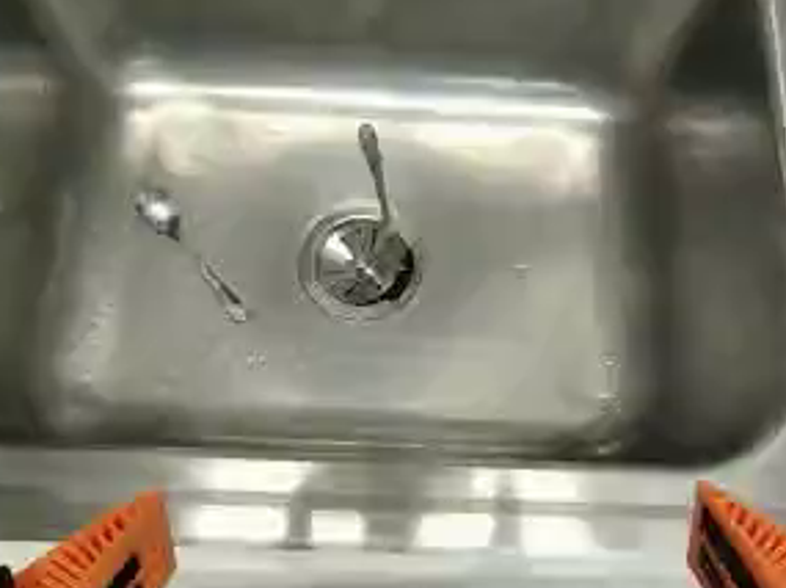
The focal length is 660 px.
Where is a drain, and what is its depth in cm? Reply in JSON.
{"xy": [359, 282], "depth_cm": 59.0}
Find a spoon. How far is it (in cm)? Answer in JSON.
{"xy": [158, 208], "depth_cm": 58.3}
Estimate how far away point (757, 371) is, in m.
0.391
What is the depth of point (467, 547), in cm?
33.3
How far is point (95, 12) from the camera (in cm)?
54.9
